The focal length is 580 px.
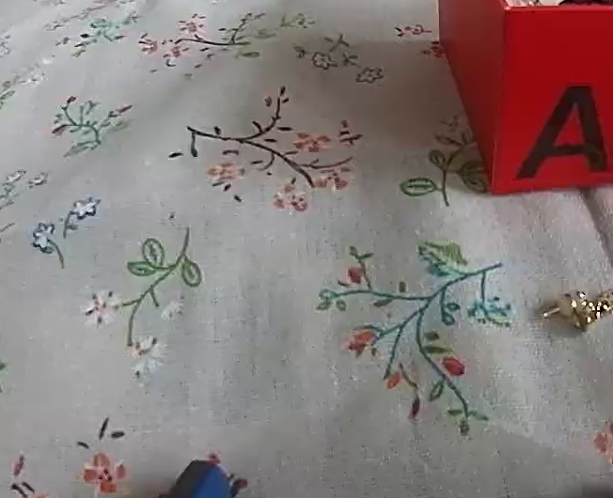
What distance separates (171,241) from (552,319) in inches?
3.98

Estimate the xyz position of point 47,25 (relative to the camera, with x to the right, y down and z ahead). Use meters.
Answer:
(-0.154, -0.131, 0.296)

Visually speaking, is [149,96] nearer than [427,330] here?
No

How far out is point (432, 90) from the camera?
0.190 m

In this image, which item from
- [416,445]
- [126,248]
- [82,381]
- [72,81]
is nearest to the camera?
[416,445]

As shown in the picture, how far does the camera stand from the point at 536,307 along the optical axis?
130mm

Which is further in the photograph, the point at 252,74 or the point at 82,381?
the point at 252,74

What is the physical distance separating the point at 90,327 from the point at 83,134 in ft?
0.304

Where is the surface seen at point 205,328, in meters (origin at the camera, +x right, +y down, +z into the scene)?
(-0.025, 0.019, 0.140)

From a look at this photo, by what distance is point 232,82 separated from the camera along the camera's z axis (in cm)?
20.0

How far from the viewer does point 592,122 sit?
0.132 metres

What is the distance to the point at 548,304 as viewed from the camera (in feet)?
0.425

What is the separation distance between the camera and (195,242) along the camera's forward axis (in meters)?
0.156

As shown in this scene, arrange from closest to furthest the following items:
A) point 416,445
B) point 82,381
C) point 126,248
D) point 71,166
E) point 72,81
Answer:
point 416,445 < point 82,381 < point 126,248 < point 71,166 < point 72,81

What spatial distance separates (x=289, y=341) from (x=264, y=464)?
3.0cm

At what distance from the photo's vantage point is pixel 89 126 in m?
0.210

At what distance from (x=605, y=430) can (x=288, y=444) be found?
0.068 metres

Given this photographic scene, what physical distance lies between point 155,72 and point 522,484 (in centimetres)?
20.1

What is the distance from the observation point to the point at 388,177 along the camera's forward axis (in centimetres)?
16.3

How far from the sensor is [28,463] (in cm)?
12.1

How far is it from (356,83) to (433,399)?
11.9cm

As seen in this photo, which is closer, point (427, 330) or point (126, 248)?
point (427, 330)

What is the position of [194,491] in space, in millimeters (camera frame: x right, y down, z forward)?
(-22, 43, 97)
